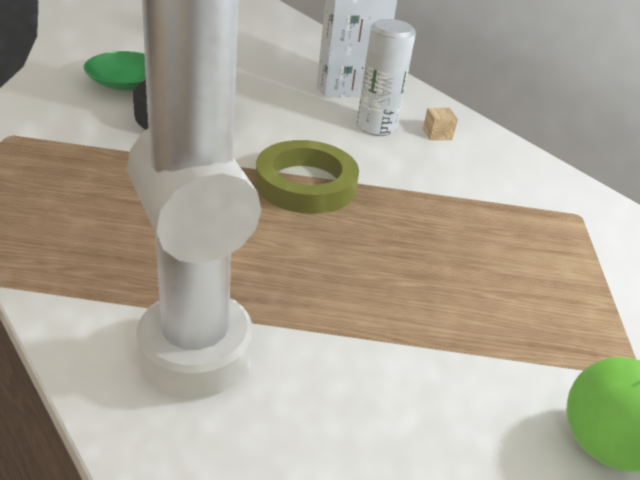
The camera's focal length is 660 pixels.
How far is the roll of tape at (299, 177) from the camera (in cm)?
70.5
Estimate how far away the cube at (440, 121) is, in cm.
84.6
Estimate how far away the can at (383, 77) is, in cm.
78.5
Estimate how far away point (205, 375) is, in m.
0.47
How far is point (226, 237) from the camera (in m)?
0.41
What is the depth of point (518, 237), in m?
0.69
